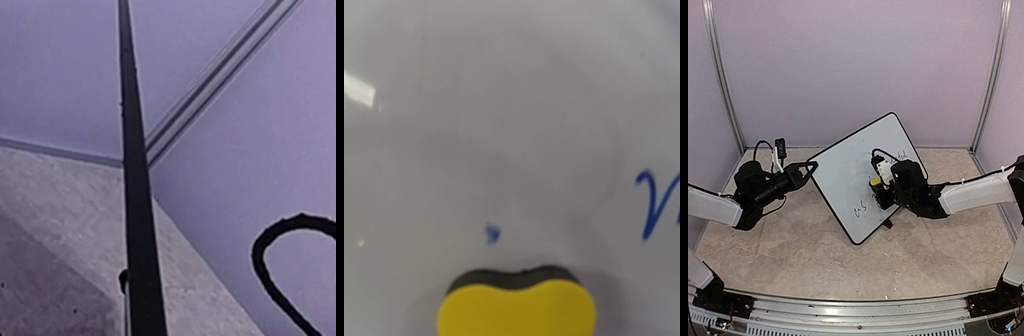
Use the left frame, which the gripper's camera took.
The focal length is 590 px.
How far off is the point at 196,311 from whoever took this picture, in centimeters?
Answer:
It's 68.3 cm away.
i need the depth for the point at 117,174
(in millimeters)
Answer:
That's 837 mm.
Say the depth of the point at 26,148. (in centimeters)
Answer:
Roughly 69.3 cm from the viewpoint.
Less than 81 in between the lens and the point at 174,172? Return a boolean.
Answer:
true
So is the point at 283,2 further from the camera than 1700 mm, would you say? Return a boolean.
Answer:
false
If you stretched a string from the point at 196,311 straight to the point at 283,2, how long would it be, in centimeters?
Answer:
I'd say 48.2 cm.
